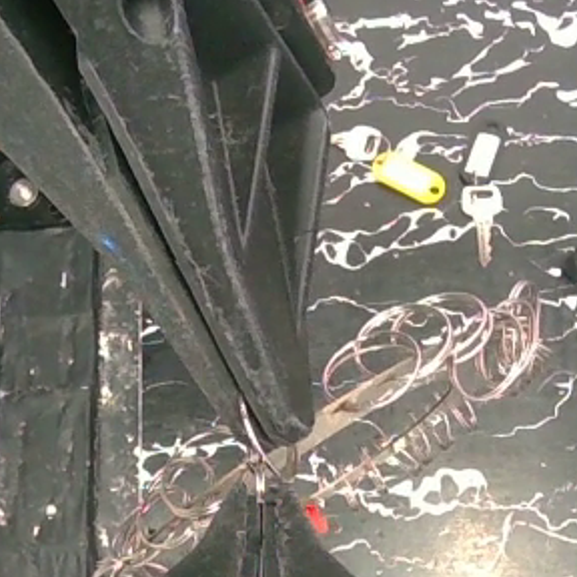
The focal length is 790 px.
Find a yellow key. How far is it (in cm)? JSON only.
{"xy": [397, 169], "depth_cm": 50.0}
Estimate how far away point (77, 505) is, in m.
0.480
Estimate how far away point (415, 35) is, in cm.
52.7
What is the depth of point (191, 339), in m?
0.147
